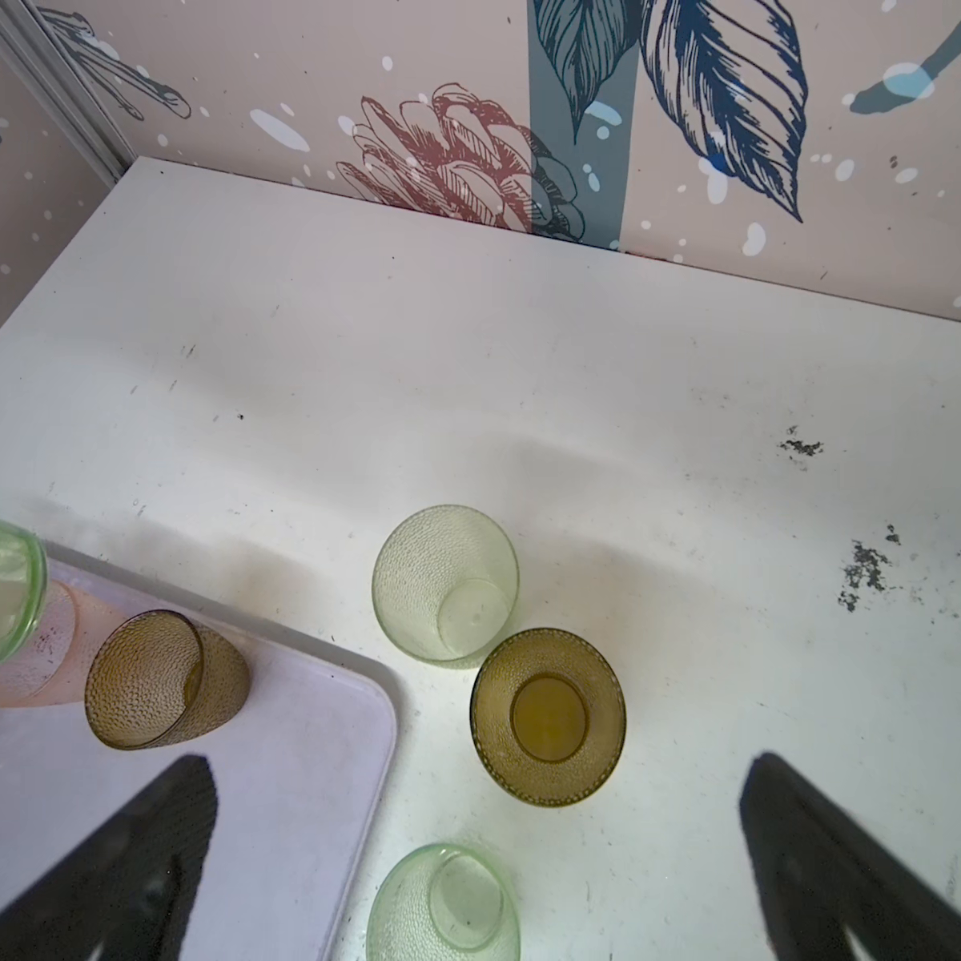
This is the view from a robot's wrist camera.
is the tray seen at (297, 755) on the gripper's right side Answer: No
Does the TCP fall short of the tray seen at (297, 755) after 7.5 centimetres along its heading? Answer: Yes
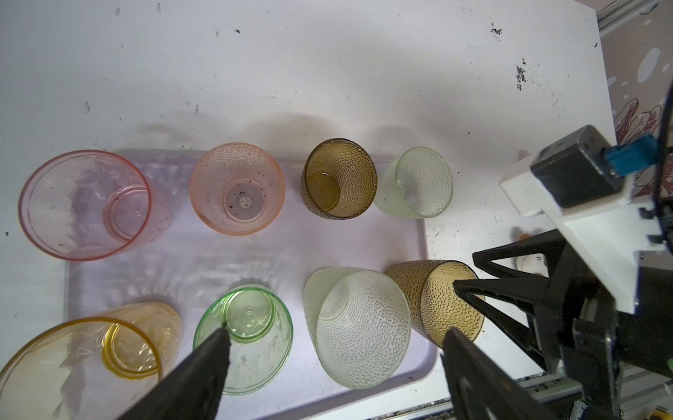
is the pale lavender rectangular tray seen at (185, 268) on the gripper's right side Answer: No
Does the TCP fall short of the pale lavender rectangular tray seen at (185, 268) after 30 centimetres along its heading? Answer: No
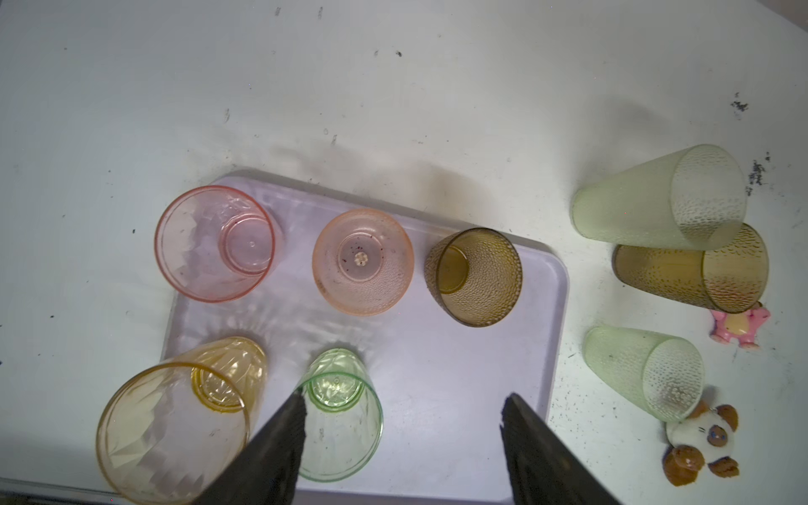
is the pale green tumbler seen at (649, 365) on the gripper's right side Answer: Yes
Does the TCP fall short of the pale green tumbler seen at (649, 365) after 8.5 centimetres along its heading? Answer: Yes
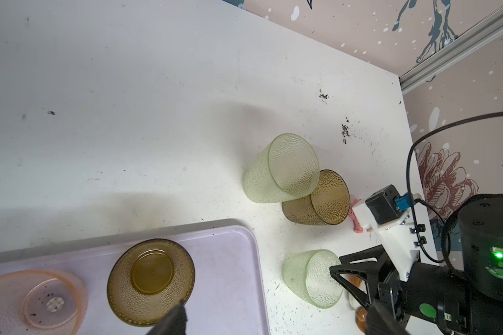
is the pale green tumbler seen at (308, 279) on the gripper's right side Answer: Yes
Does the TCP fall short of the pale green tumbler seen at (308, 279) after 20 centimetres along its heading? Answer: No
